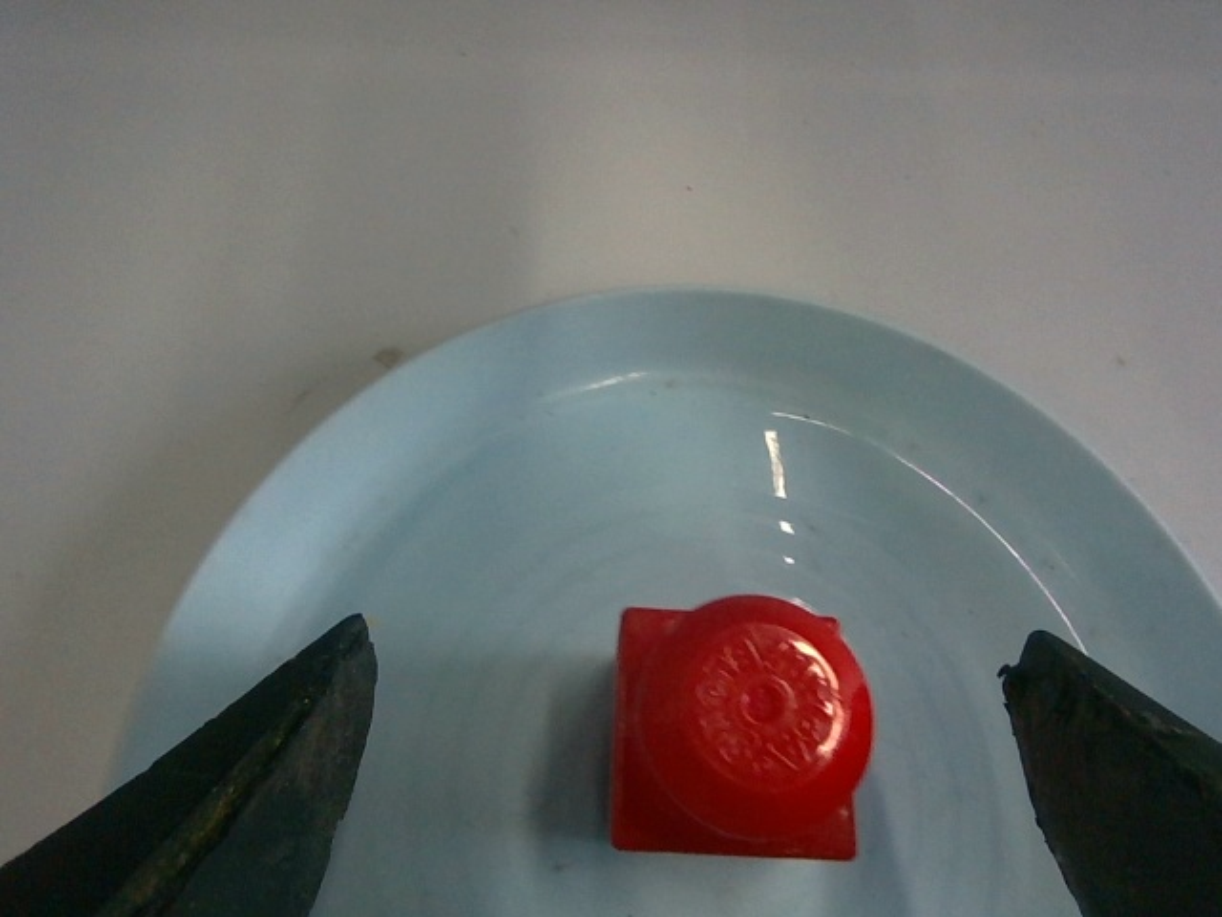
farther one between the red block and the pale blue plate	pale blue plate
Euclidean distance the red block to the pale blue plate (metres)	0.082
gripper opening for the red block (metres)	0.033
